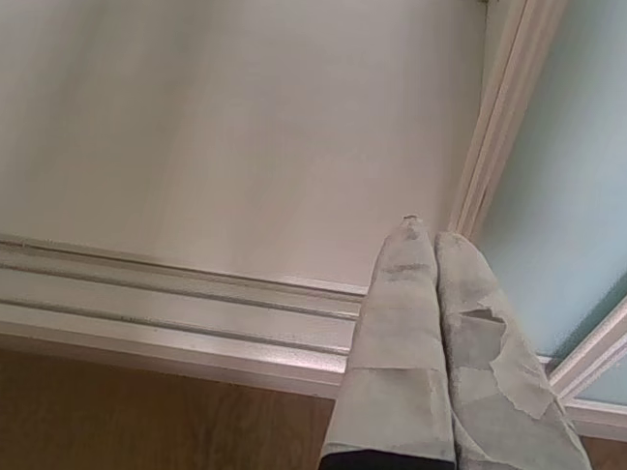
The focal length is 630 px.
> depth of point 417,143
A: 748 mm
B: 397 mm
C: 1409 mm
A
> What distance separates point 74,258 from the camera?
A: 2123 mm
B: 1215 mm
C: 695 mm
C
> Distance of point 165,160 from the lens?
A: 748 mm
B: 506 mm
A
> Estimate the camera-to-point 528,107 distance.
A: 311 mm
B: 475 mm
A
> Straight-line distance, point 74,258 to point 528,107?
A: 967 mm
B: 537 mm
B
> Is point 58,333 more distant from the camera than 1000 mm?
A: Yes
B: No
B
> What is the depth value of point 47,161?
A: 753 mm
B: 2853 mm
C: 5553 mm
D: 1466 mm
A
